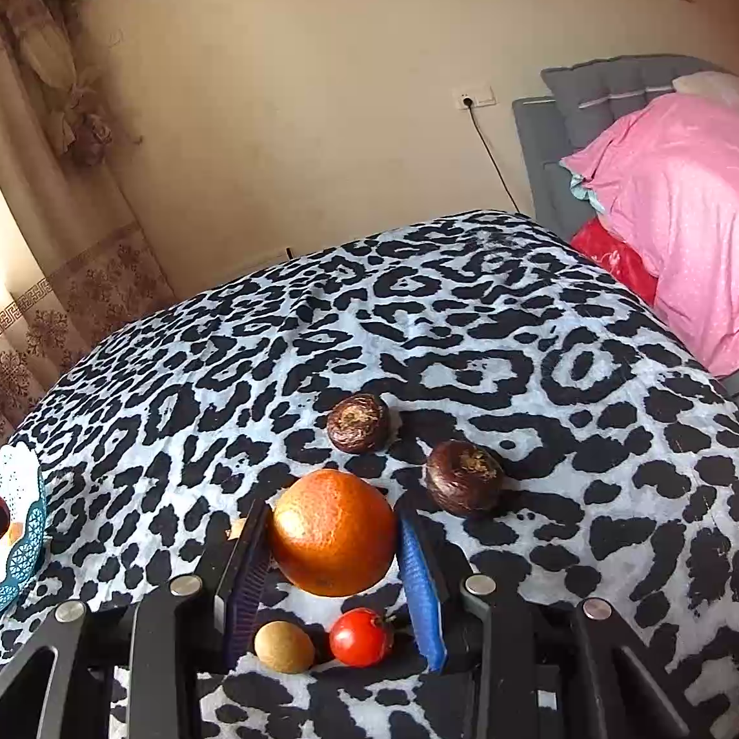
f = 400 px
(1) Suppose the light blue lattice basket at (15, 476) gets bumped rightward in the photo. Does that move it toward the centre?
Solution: Yes
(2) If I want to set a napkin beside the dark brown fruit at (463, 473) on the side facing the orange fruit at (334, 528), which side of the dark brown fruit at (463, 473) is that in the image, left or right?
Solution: Left
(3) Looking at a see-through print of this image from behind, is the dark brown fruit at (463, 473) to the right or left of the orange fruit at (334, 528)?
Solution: Left
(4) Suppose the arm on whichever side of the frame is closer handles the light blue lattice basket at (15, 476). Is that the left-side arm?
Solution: Yes
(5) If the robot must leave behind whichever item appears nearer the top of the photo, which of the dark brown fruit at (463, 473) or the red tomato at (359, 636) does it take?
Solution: The red tomato
